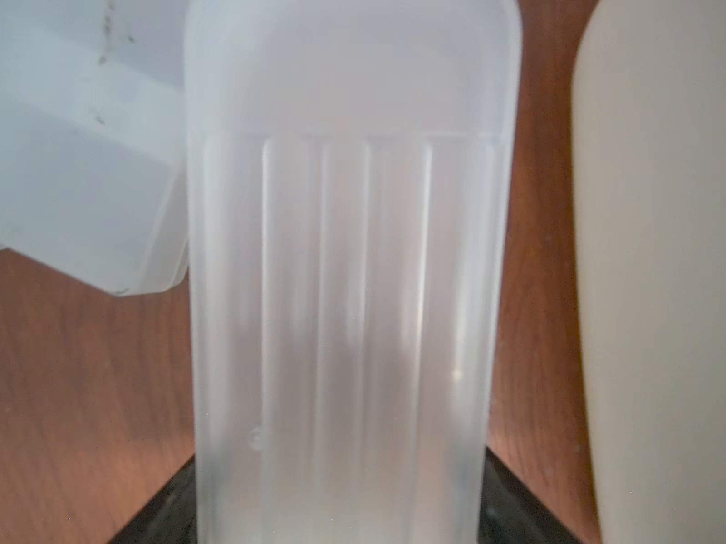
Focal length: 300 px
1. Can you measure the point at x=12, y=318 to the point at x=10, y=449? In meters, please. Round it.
about 0.06 meters
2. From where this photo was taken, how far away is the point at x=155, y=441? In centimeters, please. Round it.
about 12 centimeters
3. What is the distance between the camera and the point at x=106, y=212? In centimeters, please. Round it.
about 9 centimeters
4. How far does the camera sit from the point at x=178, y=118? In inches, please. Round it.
about 3 inches
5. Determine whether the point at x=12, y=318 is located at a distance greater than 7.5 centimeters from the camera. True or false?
true
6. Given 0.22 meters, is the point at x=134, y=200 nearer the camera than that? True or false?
true
